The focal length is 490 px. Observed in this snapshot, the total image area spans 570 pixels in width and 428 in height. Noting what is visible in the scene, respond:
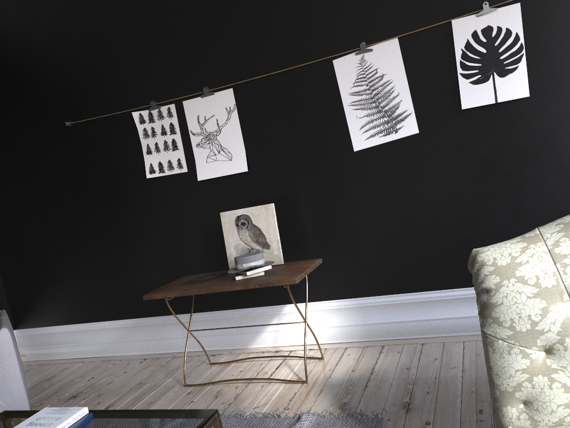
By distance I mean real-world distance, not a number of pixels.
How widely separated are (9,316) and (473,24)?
16.2ft

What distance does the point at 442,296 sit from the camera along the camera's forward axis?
3.47 meters

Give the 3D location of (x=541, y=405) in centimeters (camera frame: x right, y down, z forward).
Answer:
(80, 57, 154)

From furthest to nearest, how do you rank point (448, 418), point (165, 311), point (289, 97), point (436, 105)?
point (165, 311)
point (289, 97)
point (436, 105)
point (448, 418)

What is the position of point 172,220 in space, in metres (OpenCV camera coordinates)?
(-0.95, -0.02, 4.18)

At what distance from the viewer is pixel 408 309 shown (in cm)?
357

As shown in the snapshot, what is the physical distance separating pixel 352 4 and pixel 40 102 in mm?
2908

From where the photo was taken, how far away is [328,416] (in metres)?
2.71

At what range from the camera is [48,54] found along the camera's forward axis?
4.35 meters

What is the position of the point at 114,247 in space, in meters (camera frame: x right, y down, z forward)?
(-1.54, 0.21, 4.44)

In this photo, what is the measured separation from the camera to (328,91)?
3.54 m

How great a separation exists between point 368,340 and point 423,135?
1548mm

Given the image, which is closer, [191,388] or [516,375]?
[516,375]

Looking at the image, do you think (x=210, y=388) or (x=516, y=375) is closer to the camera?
(x=516, y=375)

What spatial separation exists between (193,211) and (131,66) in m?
1.30

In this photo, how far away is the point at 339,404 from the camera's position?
2.81 meters

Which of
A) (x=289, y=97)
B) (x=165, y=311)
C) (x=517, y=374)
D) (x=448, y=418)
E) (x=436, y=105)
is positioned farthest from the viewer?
(x=165, y=311)

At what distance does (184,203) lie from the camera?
4.11 meters

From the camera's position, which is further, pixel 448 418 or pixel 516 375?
pixel 448 418

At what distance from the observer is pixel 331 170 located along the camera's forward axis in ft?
11.9

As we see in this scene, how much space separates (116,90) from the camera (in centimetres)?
416

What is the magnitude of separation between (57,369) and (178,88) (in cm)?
279

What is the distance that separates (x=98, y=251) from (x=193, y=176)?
124cm
